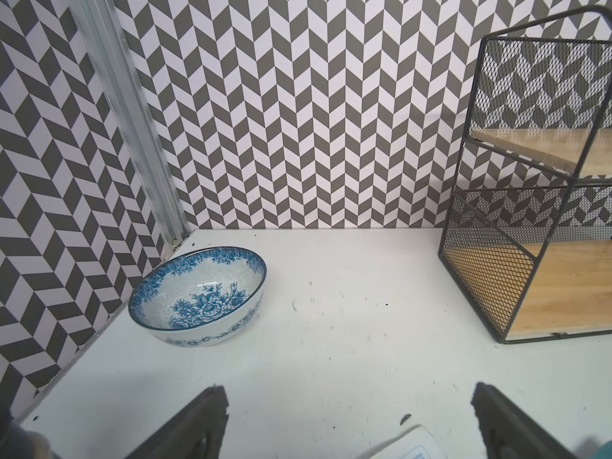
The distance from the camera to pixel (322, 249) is 38.5cm.
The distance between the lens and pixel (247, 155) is 46.3cm.
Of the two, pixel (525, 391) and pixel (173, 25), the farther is pixel (173, 25).
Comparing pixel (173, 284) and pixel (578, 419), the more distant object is pixel (173, 284).
